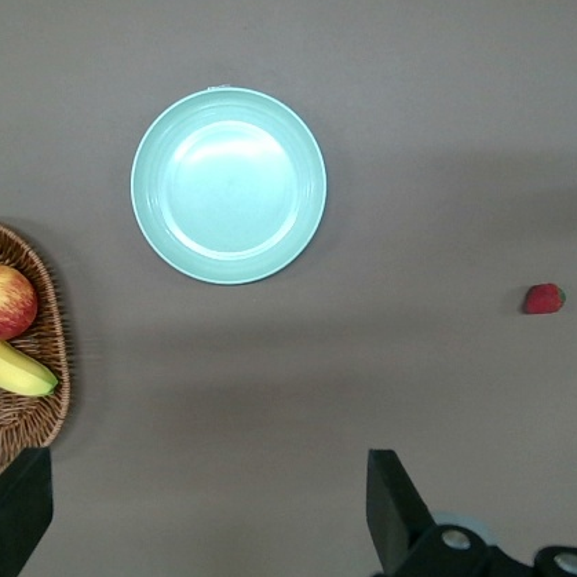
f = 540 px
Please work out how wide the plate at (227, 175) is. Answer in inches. 7.8 inches.
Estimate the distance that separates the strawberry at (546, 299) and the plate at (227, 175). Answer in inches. 13.8 inches.
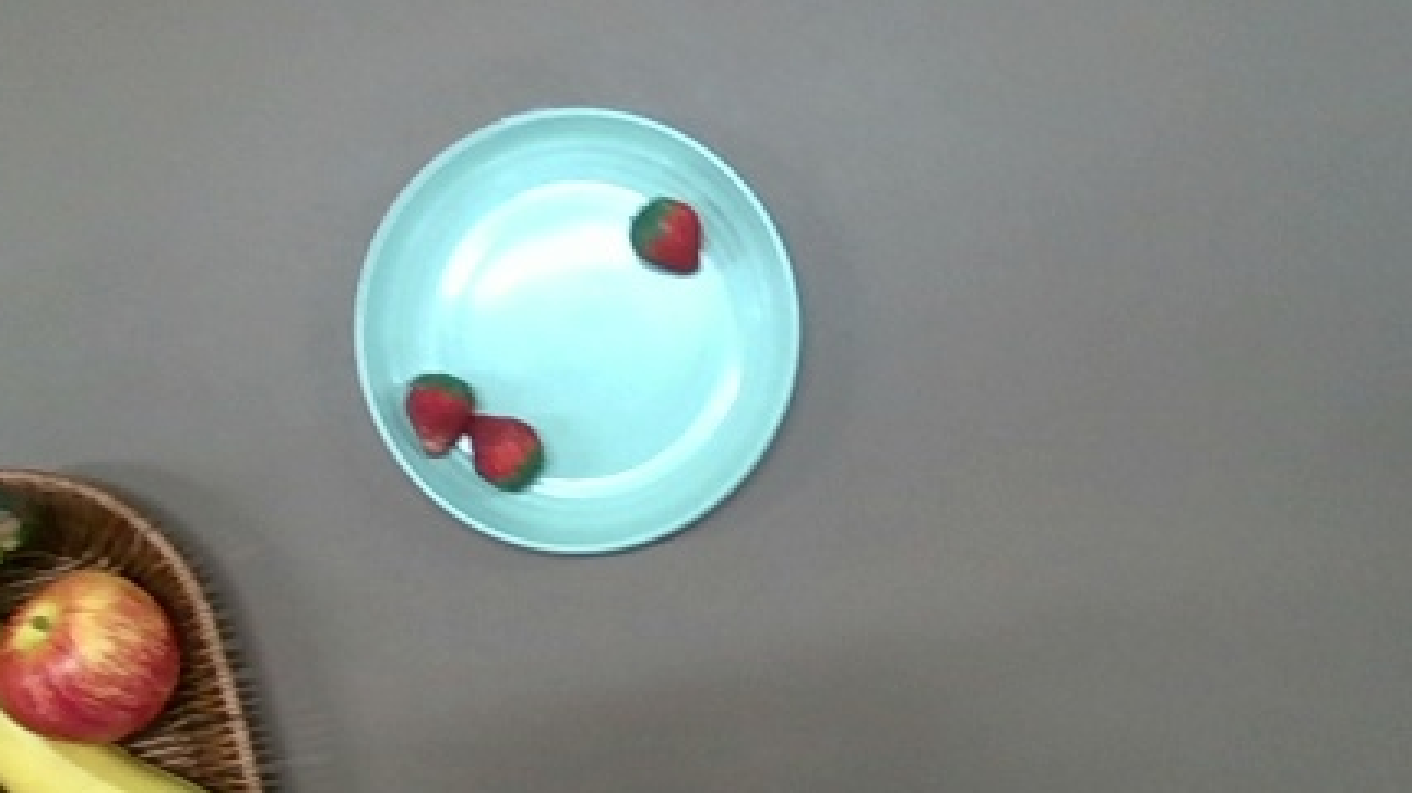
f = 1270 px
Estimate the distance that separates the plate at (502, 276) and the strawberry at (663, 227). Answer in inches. 3.2 inches.
